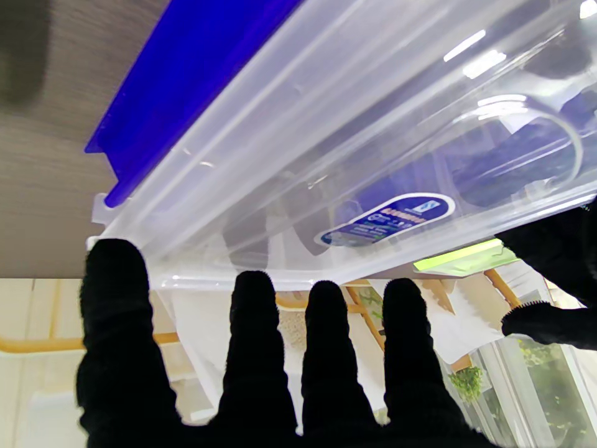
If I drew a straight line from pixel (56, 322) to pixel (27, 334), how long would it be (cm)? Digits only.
2.2
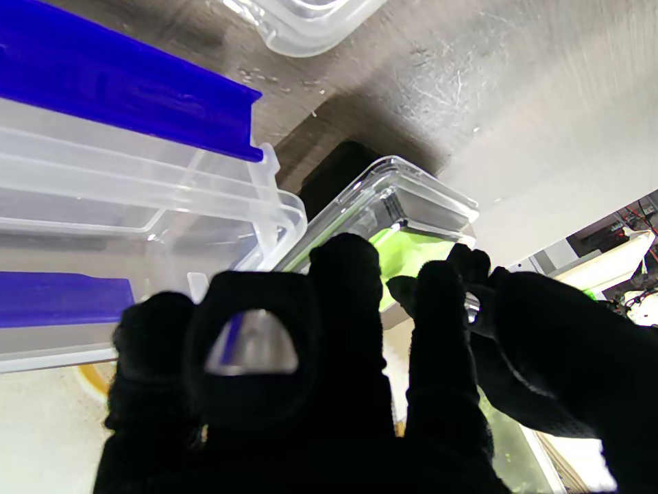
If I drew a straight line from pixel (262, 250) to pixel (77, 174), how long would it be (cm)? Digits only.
8.0
